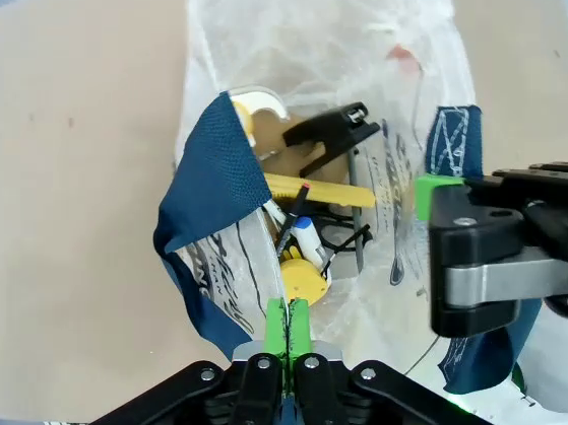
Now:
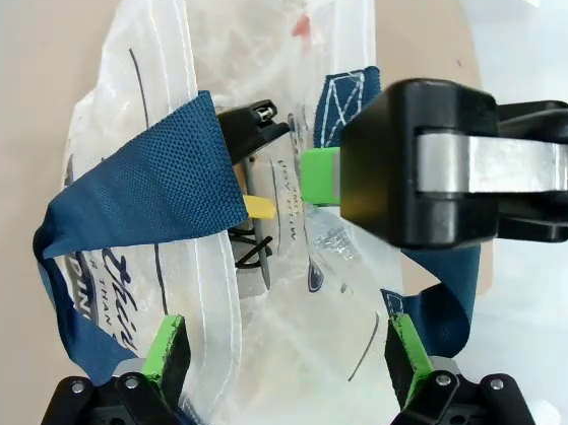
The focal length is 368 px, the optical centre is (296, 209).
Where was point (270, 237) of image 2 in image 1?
[368, 226]
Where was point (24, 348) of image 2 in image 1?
[133, 307]
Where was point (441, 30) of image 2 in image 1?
[541, 25]
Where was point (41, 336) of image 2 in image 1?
[150, 297]
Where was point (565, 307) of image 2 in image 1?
out of view
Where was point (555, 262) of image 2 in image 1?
out of view
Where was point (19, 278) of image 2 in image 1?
[135, 246]
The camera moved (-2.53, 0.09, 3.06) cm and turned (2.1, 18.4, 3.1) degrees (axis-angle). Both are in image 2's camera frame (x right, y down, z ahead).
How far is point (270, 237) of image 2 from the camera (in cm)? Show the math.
Same point in image 1: (368, 226)
Lens distortion: small
Corrected for the turn = (368, 226) rotated by (-2.1, -18.4, -3.1) degrees = (250, 239)
Shift in x = 250 − 270 = -20 px
Pixels from centre = 250 − 296 = -46 px
Depth = (focal length × move right − pixels from centre × move ahead) / shift = (368 × (-2.53) − (-46) × 3.06) / (-20) = (-931.04 − (-140.76)) / (-20) = -790.28 / (-20) = 39.5 cm
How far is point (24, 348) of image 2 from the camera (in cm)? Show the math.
Same point in image 1: (133, 307)
Lens distortion: too large to triangulate
Depth ≈ 29.0 cm
